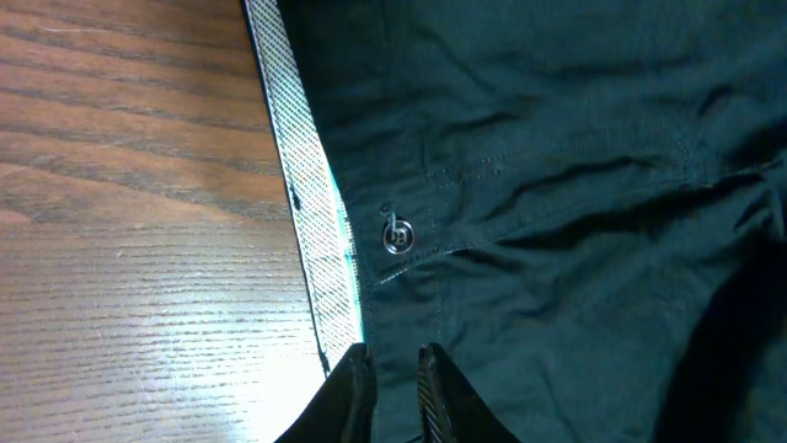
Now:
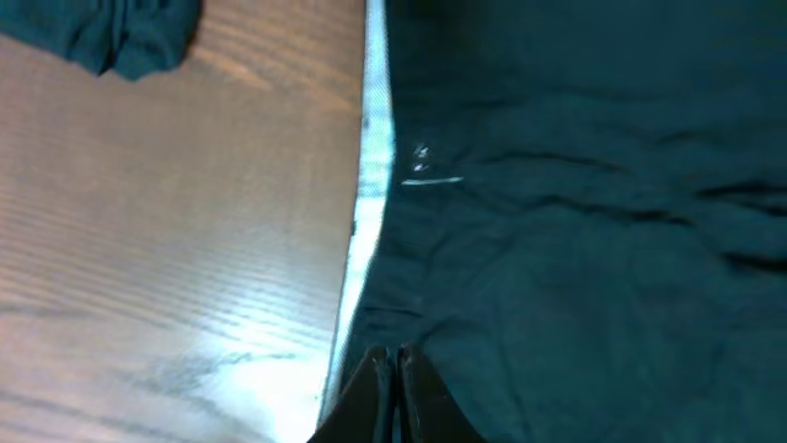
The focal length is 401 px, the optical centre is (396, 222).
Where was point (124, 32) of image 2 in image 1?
out of view
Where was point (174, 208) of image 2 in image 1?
out of view
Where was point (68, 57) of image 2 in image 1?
out of view
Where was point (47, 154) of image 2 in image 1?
out of view
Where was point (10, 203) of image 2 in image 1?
out of view
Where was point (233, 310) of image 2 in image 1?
out of view
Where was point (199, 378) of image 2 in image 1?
out of view
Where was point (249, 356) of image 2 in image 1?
out of view
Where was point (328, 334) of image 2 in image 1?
out of view
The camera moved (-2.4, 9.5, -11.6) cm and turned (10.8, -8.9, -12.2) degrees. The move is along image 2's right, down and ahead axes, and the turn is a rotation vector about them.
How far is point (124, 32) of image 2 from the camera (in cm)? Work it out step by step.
Match in image 1: out of view, so can't triangulate
Estimated depth: about 25.1 cm
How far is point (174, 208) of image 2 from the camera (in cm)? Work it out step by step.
Match in image 1: out of view, so can't triangulate
Estimated depth: about 27.5 cm
